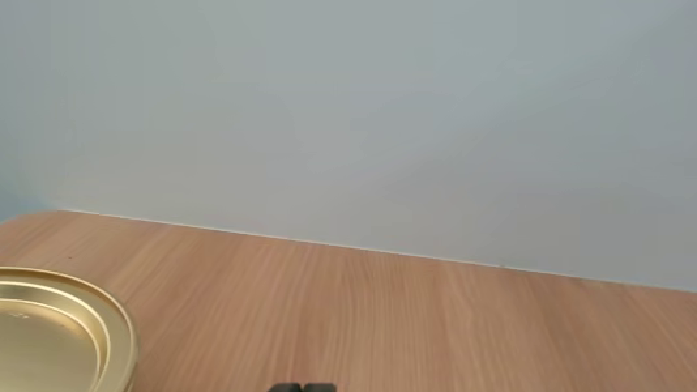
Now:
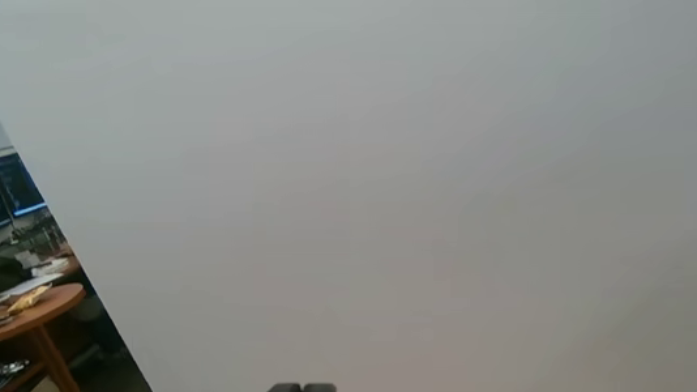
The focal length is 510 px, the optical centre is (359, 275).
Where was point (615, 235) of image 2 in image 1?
out of view
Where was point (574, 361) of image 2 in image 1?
[451, 161]
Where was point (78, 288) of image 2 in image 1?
out of view
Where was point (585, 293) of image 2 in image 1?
[493, 69]
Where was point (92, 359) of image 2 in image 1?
out of view
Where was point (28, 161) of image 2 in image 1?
out of view
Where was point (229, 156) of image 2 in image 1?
out of view
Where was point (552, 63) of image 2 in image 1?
out of view
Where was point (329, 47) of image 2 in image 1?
out of view
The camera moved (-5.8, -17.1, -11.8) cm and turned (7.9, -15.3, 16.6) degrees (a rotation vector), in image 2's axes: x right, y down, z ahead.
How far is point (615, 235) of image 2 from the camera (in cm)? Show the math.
Same point in image 1: out of view, so can't triangulate
Estimated depth ≈ 48.5 cm
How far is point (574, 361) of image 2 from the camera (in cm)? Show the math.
Same point in image 1: (451, 161)
Lens distortion: small
With the camera's turn undone = (451, 161) rotated by (-7.9, 15.3, -16.6) degrees = (566, 184)
Disparity in y = 184 - 361 = -177 px
Pixels from centre = 184 - 275 = -91 px
Depth = (focal length × move down - pixels from centre × move ahead) / disparity = (510 × (-17.1) - (-91) × (-11.8)) / (-177) = (-8721 - 1073.8) / (-177) = -9794.8 / (-177) = 55.3 cm
